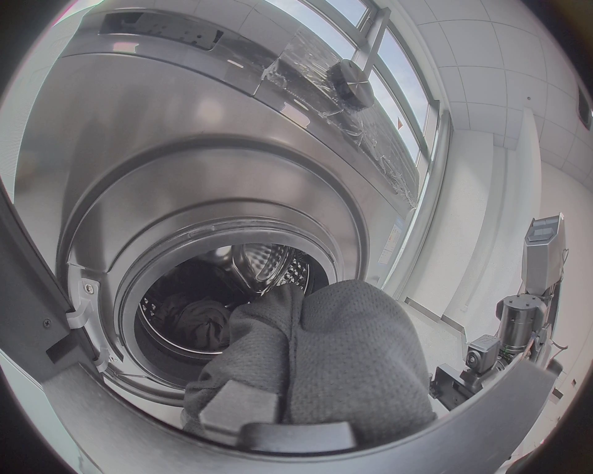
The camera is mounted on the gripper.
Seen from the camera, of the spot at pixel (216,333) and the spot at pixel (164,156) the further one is the spot at pixel (216,333).
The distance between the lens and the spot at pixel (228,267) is 44.5 centimetres.
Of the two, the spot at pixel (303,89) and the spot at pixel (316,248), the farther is the spot at pixel (316,248).
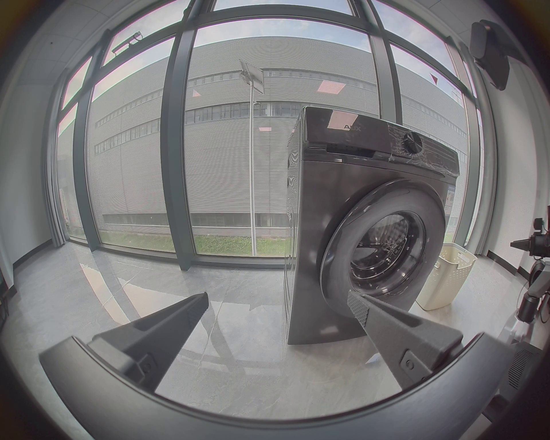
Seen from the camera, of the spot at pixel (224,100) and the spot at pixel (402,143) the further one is the spot at pixel (224,100).
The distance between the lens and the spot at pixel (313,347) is 50.2 centimetres.
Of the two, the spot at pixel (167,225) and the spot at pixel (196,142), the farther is the spot at pixel (167,225).
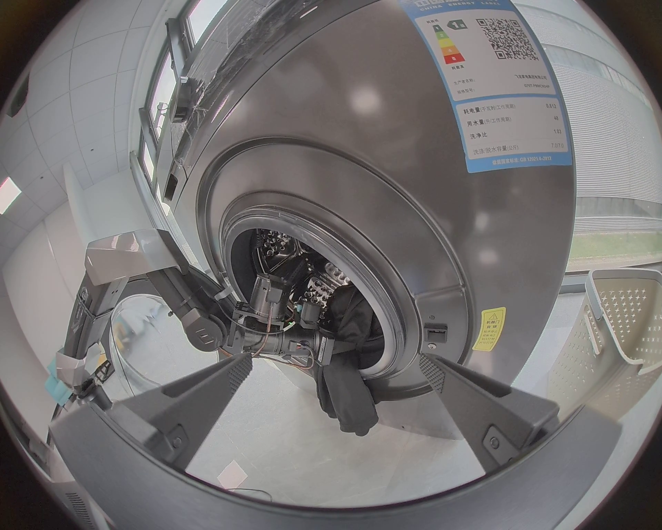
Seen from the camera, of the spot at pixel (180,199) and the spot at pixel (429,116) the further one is the spot at pixel (180,199).
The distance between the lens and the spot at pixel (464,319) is 12.0 centimetres.
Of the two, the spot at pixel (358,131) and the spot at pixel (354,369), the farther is the spot at pixel (354,369).
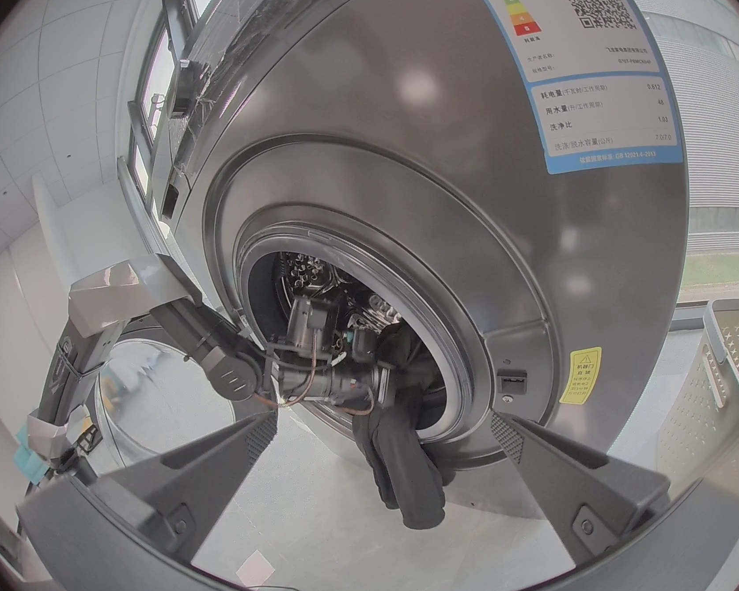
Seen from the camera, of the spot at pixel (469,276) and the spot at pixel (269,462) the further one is the spot at pixel (269,462).
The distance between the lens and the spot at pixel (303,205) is 15.5 centimetres.
